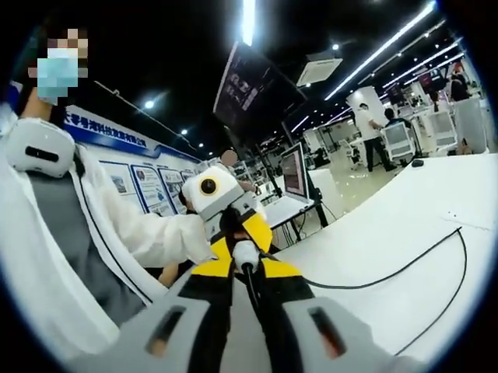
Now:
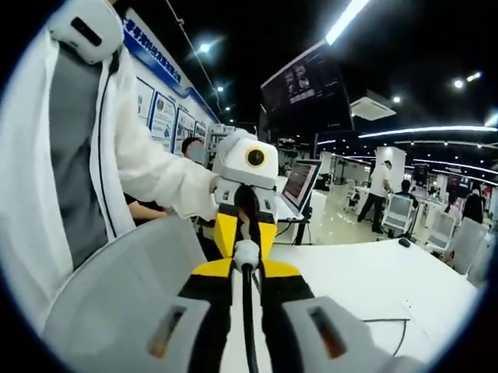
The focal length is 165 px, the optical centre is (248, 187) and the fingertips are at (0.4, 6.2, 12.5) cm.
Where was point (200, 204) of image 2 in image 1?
[203, 248]
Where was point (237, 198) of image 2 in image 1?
[222, 224]
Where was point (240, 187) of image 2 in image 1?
[222, 215]
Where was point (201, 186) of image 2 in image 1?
[197, 232]
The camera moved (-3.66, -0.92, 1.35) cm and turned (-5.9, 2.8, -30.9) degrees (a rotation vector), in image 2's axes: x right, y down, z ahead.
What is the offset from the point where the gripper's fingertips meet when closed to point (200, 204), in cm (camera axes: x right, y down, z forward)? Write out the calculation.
Match in image 1: (203, 248)
Lens distortion: too large to triangulate
Estimated depth ≈ 32.5 cm
Right of the camera ≈ -9.8 cm
Down from the camera ≈ 3.5 cm
Offset = (right, down, depth) - fingertips = (-9.8, 3.5, 32.5) - (0.4, 6.2, 12.5) = (-10.2, -2.7, 20.0) cm
Between the fingers? no
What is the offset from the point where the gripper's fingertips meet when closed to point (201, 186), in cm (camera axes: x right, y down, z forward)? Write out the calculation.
Match in image 1: (197, 232)
Lens distortion: too large to triangulate
Estimated depth ≈ 31.8 cm
Right of the camera ≈ -9.2 cm
Down from the camera ≈ -0.3 cm
Offset = (right, down, depth) - fingertips = (-9.2, -0.3, 31.8) - (0.4, 6.2, 12.5) = (-9.6, -6.5, 19.3) cm
Between the fingers? no
